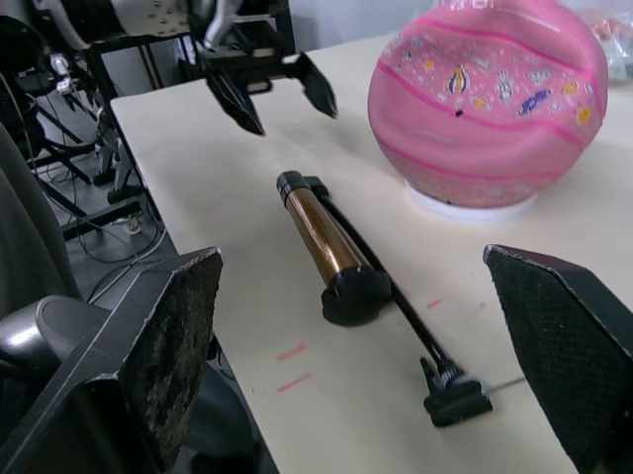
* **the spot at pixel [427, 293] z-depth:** 10.1 in
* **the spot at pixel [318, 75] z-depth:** 14.1 in
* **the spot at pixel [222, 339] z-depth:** 9.6 in
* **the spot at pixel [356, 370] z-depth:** 8.4 in
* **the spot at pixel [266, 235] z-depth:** 12.8 in
